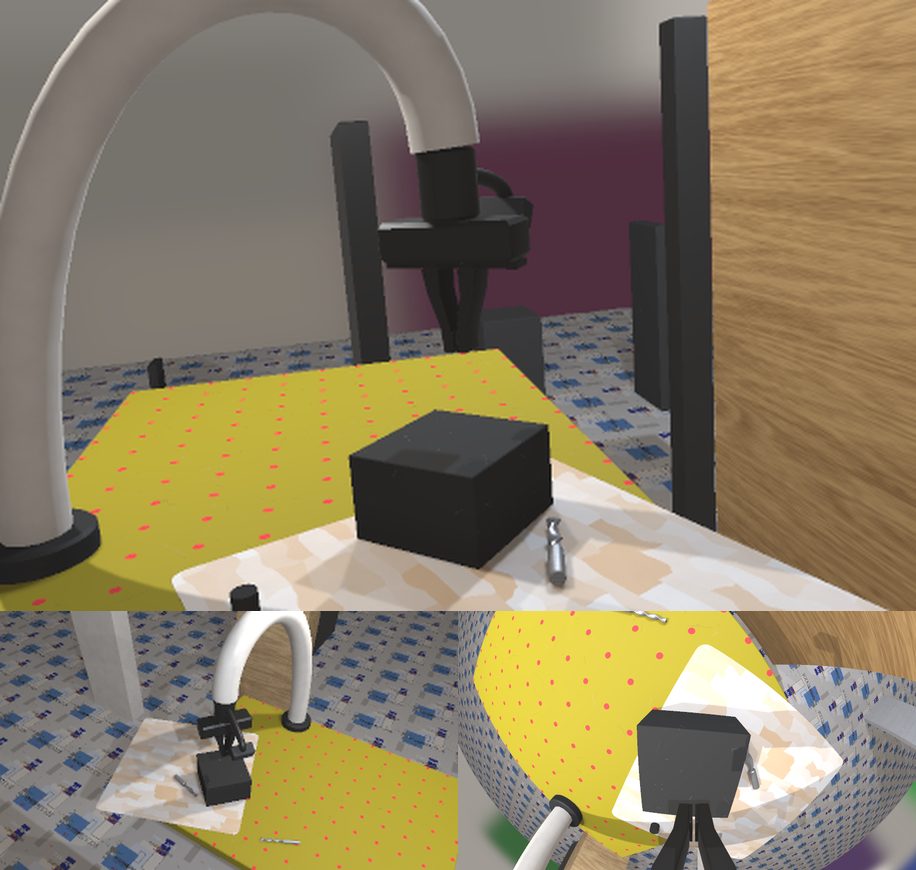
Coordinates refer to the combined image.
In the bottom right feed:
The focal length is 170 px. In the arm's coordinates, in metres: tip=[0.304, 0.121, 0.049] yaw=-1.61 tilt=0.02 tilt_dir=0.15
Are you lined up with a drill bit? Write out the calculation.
Drill bit: pixel (752, 771)
Spot straight below the gripper: (693, 765)
Error right in the image ≈ 0.089 m
Error up in the image ≈ -0.048 m
Image right, in the arm's axes = (cos(yaw), sin(yaw)) = (cos(-1.61), sin(-1.61)) = (-0.039, -0.999)
Image up, in the arm's axes = (-sin(yaw), cos(yaw)) = (0.999, -0.039)
Move = error right * image right + error up * image up = 0.089 * (-0.039, -0.999) + (-0.048) * (0.999, -0.039) = (-0.051, -0.087) m
Target = tip + move = (0.304, 0.121) + (-0.051, -0.087) = (0.253, 0.034) m
Distance to move = sqrt((-0.051)^2 + (-0.087)^2) = 0.101 m
Lined up (within 0.02 m)? 0.101 >= 0.02, so no
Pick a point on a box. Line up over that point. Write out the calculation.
Box: pixel (689, 760)
Spot straight below the gripper: (693, 765)
Error right in the image ≈ -0.003 m
Error up in the image ≈ 0.006 m
Image right, in the arm's axes = (cos(yaw), sin(yaw)) = (cos(-1.61), sin(-1.61)) = (-0.039, -0.999)
Image up, in the arm's axes = (-sin(yaw), cos(yaw)) = (0.999, -0.039)
Move = error right * image right + error up * image up = -0.003 * (-0.039, -0.999) + 0.006 * (0.999, -0.039) = (0.006, 0.003) m
Target = tip + move = (0.304, 0.121) + (0.006, 0.003) = (0.310, 0.124) m
Distance to move = sqrt(0.006^2 + 0.003^2) = 0.007 m
Lined up to begin with (within 0.02 m)? 0.007 < 0.02, so yes
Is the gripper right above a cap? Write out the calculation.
Cap: pixel (654, 828)
Spot straight below the gripper: (693, 765)
Error right in the image ≈ -0.075 m
Error up in the image ≈ -0.177 m
Image right, in the arm's axes = (cos(yaw), sin(yaw)) = (cos(-1.61), sin(-1.61)) = (-0.039, -0.999)
Image up, in the arm's axes = (-sin(yaw), cos(yaw)) = (0.999, -0.039)
Move = error right * image right + error up * image up = -0.075 * (-0.039, -0.999) + (-0.177) * (0.999, -0.039) = (-0.174, 0.082) m
Target = tip + move = (0.304, 0.121) + (-0.174, 0.082) = (0.130, 0.203) m
Distance to move = sqrt((-0.174)^2 + 0.082^2) = 0.192 m
Lined up (within 0.02 m)? 0.192 >= 0.02, so no
